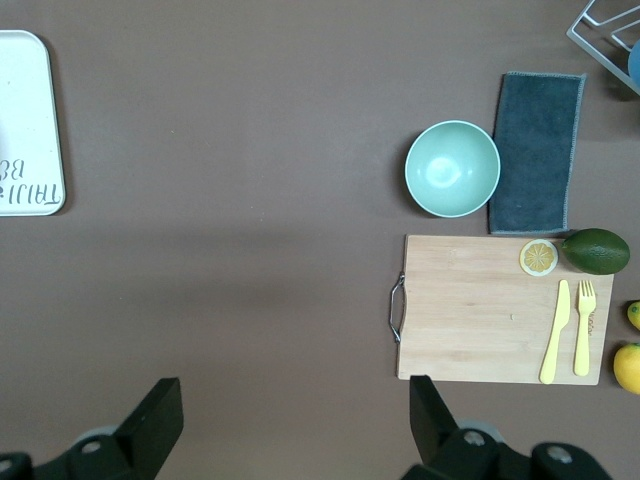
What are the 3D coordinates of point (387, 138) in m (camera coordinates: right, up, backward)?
(0.098, 0.154, -0.578)

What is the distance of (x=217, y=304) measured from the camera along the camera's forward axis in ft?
2.022

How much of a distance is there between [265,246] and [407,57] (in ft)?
1.150

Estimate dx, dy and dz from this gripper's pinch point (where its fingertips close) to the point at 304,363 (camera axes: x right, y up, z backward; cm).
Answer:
(-1.8, -13.9, -46.6)

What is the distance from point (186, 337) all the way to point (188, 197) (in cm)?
22.6

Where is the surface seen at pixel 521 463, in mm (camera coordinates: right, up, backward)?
(52, -58, -100)

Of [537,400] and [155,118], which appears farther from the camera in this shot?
[537,400]

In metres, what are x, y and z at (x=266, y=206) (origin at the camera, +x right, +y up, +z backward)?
(-0.085, 0.054, -0.593)

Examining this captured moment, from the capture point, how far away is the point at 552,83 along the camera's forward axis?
56.2 cm

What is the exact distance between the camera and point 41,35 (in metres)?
0.559

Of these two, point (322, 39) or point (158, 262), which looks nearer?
point (322, 39)

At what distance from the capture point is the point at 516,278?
59.9 centimetres

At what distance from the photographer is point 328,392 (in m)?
0.637

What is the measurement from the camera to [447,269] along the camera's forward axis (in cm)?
59.7

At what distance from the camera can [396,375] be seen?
24.79 inches

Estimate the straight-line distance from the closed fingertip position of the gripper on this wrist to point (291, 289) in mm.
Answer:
451

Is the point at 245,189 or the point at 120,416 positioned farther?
the point at 120,416

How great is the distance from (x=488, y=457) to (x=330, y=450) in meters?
0.633

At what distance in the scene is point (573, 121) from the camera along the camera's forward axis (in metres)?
0.570

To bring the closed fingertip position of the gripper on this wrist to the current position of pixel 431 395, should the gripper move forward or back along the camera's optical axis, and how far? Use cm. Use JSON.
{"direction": "back", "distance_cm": 3.5}

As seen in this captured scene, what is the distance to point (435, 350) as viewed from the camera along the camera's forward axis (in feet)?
2.021

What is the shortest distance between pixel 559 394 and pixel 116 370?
73.2cm

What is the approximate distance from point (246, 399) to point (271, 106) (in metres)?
0.470

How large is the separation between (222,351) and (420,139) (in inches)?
17.61

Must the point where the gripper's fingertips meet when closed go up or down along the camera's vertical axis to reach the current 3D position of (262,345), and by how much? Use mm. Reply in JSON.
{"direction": "down", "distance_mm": 108}
